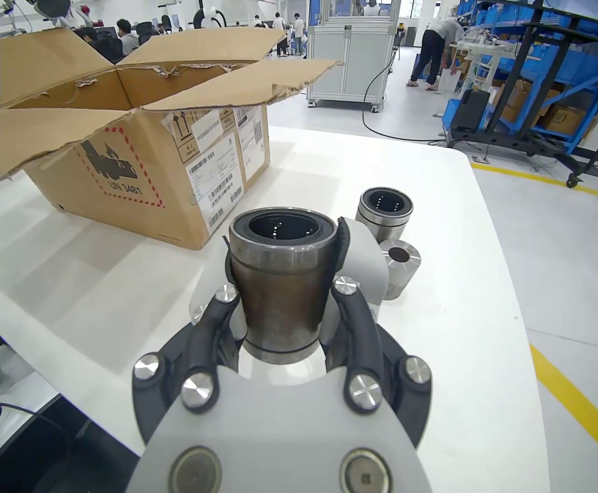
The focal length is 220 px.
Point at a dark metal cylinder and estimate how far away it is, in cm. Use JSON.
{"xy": [283, 252], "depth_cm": 8.5}
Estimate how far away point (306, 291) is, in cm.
9.5
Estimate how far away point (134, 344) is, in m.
0.196
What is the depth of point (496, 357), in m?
0.174
